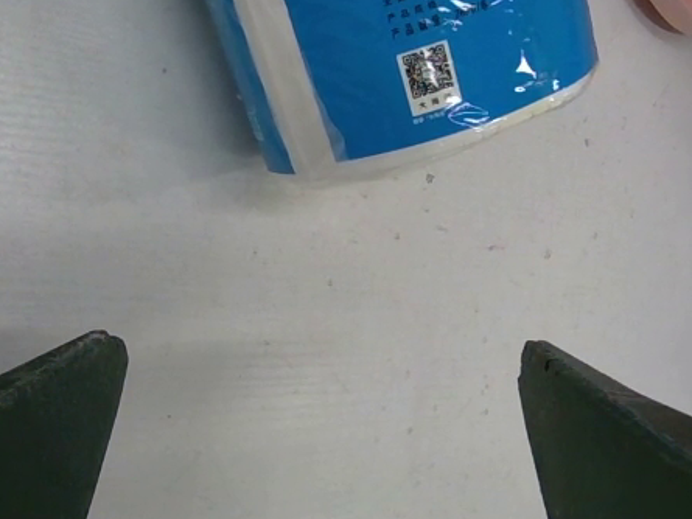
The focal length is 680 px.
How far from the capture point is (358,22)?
0.535 feet

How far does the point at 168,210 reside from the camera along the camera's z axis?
230 millimetres

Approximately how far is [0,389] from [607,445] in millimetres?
94

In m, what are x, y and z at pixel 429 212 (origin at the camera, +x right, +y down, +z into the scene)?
(0.037, -0.021, 0.303)

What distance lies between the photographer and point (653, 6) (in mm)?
397

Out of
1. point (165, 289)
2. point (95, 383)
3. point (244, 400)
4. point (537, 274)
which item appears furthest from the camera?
point (537, 274)

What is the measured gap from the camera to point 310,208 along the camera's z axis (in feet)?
0.87

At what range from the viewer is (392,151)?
0.17 metres

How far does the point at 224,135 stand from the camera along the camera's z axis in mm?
241

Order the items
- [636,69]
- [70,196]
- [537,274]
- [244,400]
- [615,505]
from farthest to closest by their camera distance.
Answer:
[636,69], [537,274], [244,400], [70,196], [615,505]

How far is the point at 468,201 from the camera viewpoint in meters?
0.32

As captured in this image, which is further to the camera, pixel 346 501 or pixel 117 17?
pixel 346 501

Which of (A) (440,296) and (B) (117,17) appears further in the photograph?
(A) (440,296)

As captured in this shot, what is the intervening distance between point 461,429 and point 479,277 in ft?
0.24

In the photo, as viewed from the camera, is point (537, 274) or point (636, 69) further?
point (636, 69)

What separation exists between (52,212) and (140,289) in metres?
0.04

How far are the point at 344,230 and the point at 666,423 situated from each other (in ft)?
0.62

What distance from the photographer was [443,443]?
1.048 feet

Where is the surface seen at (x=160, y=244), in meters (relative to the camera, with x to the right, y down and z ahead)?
(-0.063, -0.005, 0.229)

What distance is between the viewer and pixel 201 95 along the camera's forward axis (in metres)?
0.23

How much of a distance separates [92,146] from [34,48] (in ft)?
0.11

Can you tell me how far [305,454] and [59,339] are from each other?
0.360 ft

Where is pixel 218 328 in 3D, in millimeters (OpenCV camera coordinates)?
(-46, 25, 245)
